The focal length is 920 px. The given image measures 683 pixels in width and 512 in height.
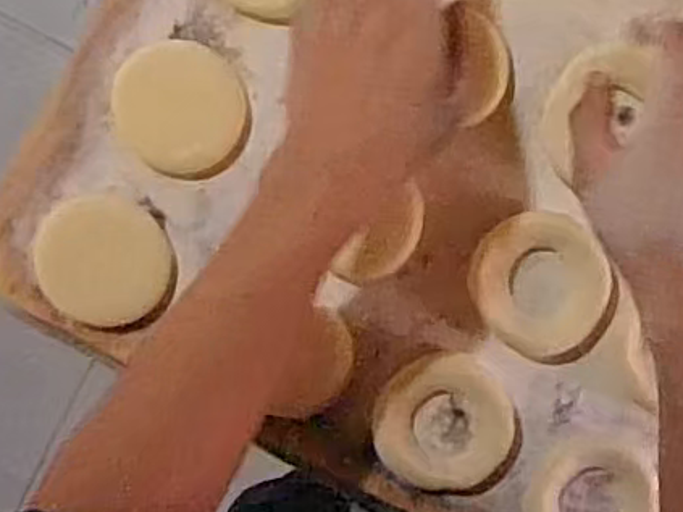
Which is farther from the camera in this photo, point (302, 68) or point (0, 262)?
point (0, 262)

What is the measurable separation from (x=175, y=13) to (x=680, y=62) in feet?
0.917

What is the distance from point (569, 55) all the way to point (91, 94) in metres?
0.271

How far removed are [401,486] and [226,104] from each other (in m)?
0.241

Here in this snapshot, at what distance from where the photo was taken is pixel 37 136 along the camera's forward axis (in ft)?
1.768

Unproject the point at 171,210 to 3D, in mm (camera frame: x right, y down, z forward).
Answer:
(-95, -25, 540)

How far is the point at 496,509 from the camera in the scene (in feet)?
1.725

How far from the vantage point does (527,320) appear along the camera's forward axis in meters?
0.527

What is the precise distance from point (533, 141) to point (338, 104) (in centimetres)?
14.0

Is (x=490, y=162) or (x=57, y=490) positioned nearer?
(x=57, y=490)

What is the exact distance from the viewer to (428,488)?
52.6 centimetres

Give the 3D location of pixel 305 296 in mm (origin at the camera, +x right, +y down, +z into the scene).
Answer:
(-17, 20, 448)

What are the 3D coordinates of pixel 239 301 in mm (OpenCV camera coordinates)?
(-47, 22, 442)

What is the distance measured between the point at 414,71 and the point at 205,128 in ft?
0.493

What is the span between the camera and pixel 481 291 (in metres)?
0.522

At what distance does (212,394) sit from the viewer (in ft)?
1.444

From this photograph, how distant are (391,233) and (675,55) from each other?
18.0 centimetres

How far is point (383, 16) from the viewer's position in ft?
1.452

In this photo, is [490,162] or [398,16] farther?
[490,162]

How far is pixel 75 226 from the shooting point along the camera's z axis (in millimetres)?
530

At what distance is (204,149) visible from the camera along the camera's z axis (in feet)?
1.759
